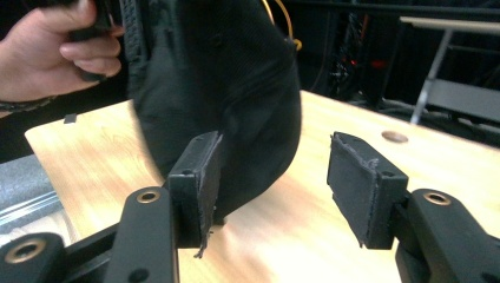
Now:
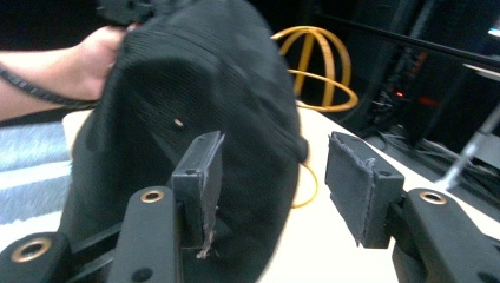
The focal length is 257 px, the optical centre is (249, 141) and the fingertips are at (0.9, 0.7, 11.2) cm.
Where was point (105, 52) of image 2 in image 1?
[48, 36]
